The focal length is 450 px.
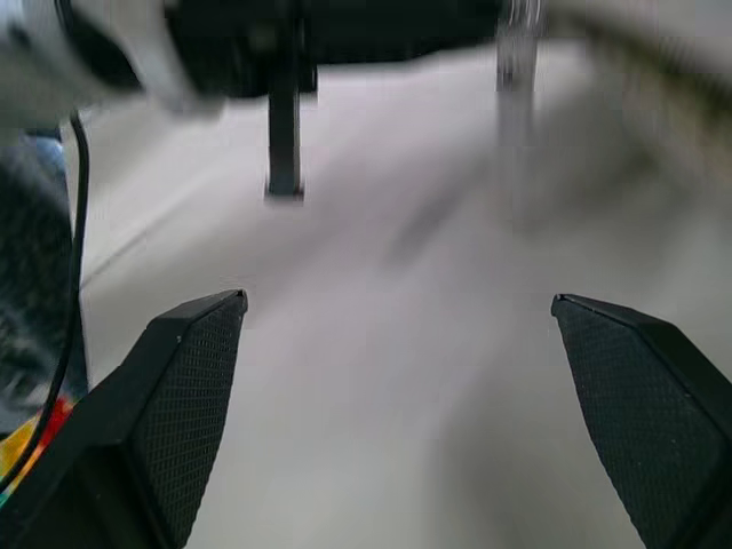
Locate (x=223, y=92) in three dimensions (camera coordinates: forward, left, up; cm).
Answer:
(14.4, 4.4, 5.8)

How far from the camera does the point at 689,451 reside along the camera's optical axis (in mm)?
61

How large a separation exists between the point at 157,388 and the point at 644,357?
0.239ft

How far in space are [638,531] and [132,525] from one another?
0.07 meters

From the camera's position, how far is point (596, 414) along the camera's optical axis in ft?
0.28

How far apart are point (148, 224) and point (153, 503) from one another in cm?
24.6

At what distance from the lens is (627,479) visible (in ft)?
0.24

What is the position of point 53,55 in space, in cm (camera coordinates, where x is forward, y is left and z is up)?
(14.1, 9.7, 6.9)

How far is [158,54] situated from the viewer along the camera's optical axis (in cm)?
13.0

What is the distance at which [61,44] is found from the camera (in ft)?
0.45

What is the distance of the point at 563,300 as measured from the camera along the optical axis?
0.10 m

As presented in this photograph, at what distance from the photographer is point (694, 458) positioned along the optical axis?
0.06 m

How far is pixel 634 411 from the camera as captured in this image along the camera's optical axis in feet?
0.24

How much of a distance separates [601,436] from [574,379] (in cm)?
1.4

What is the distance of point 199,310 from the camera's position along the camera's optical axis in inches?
3.14

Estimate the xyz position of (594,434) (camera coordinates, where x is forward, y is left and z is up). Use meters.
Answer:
(0.086, -0.045, -0.031)

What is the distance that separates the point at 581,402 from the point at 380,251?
111 mm
